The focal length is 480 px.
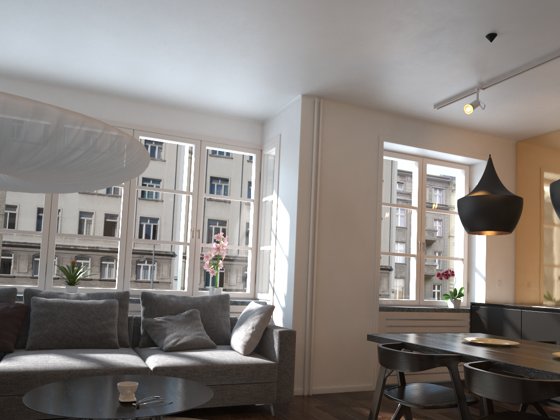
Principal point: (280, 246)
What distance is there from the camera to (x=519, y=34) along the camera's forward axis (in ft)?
10.9

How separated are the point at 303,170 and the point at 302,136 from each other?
0.32 m

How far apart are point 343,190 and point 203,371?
7.31ft

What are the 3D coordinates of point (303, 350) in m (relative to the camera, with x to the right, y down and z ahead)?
(0.22, 0.96, 4.45)

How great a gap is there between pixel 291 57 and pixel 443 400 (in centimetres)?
272

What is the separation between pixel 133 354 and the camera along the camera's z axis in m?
3.68

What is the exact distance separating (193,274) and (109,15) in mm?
2550

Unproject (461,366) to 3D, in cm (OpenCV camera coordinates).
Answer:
(195, 130, 521)

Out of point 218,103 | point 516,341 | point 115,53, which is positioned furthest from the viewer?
point 218,103

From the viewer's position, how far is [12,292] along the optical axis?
382cm

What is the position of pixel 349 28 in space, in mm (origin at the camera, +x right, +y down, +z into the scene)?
(478, -1505, 3343)

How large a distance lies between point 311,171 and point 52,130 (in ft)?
9.82

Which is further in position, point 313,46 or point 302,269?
point 302,269

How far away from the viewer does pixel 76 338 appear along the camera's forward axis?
3.71 metres

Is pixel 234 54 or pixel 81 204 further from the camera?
pixel 81 204

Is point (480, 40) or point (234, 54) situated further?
point (234, 54)

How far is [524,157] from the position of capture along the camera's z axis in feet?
18.4

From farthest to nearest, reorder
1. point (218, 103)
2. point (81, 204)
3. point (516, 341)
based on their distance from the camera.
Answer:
1. point (81, 204)
2. point (218, 103)
3. point (516, 341)

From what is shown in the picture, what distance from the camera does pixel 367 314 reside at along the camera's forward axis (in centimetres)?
475

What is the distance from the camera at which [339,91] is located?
444cm

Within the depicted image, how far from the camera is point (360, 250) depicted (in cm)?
475

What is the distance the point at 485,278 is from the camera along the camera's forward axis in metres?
5.41

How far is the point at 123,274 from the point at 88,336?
107 cm
